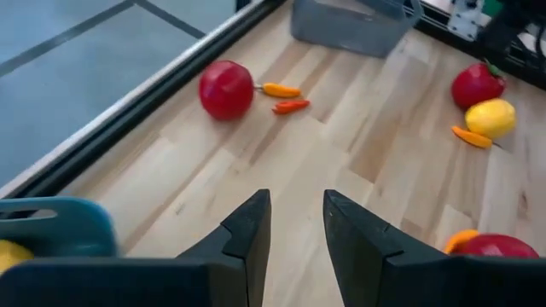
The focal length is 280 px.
[request] left or right of the gripper, the lemon at pixel (490, 118)?
[reply] right
[request] In the wrist view, how should the gripper be shifted to sit in line with the red fruit at pixel (226, 84) (inches)? Count left and down as positive.
[reply] +2.6, -1.0
[request] How far must you still advance to be level with the lemon at pixel (490, 118) (inches)?
[reply] 10.9
[request] remaining fingertip advance to the orange pepper at pixel (287, 107) (inches)?
[reply] 10.6
